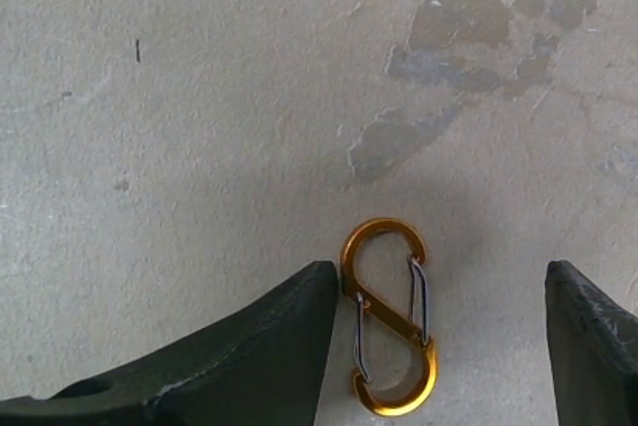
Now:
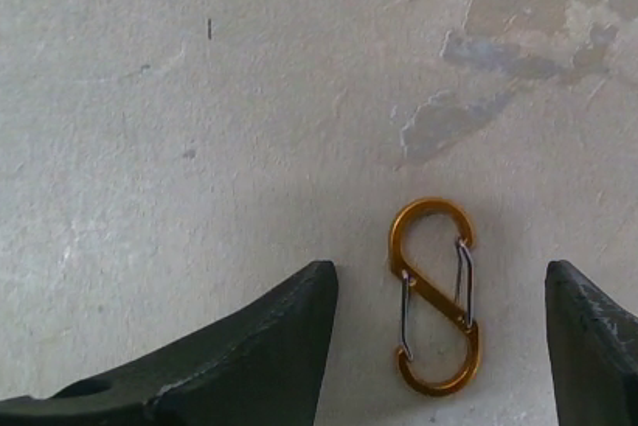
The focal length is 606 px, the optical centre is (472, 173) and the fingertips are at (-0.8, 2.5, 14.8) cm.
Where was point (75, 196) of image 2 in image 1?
out of view
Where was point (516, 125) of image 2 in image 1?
[463, 138]
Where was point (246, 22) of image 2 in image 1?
[178, 42]
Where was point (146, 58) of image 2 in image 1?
[67, 84]
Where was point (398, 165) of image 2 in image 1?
[346, 186]
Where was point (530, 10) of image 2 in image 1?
[473, 22]
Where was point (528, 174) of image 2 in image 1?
[476, 187]
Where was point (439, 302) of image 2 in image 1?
[394, 321]
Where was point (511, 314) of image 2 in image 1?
[464, 327]
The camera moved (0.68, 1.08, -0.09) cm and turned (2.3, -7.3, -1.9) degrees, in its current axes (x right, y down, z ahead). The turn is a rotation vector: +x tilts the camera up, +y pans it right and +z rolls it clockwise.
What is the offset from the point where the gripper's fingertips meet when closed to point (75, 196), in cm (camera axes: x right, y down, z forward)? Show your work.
In image 1: out of view, so can't triangulate
Depth by eye ≈ 13.9 cm
Right of the camera = (x - centre x) × depth / focal length = (75 - 472) × 13.9 / 606 = -9.1 cm
Down from the camera = (y - centre y) × depth / focal length = (196 - 173) × 13.9 / 606 = 0.5 cm
Offset = (right, down, depth) - fingertips = (-9.1, 0.5, 13.9) - (-0.8, 2.5, 14.8) = (-8.3, -2.0, -0.9) cm
Would the fingertips close on that exact spot? no
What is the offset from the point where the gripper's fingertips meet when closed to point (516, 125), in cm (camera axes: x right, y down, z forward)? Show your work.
In image 1: (463, 138)
Lens distortion: small
With the camera's turn undone = (463, 138) rotated by (-2.3, 7.3, 1.9) degrees = (541, 163)
Disparity in y = 163 - 125 = 38 px
Pixels from centre = 163 - 173 = -10 px
Depth = (focal length × move down - pixels from centre × move ahead) / disparity = (606 × 1.08 - (-10) × (-0.09)) / 38 = (654.48 - 0.9) / 38 = 653.58 / 38 = 17.2 cm
Right of the camera = (x - centre x) × depth / focal length = (516 - 472) × 17.2 / 606 = 1.2 cm
Down from the camera = (y - centre y) × depth / focal length = (125 - 173) × 17.2 / 606 = -1.4 cm
Offset = (right, down, depth) - fingertips = (1.2, -1.4, 17.2) - (-0.8, 2.5, 14.8) = (2.0, -3.9, 2.4) cm
Would the fingertips close on that exact spot? no
